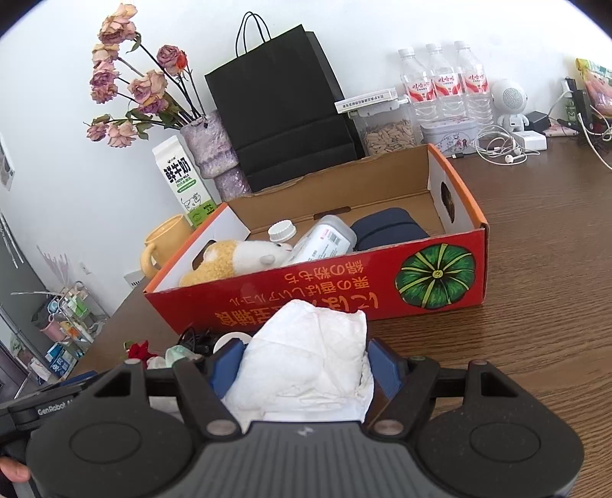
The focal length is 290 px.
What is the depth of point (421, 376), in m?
0.079
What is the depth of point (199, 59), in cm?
53.1
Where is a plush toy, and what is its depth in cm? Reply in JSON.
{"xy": [237, 259], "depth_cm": 31.0}
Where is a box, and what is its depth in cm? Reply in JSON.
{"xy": [344, 295], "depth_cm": 21.3}
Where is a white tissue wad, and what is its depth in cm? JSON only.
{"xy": [310, 364], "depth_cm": 11.6}
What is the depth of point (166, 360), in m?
0.197
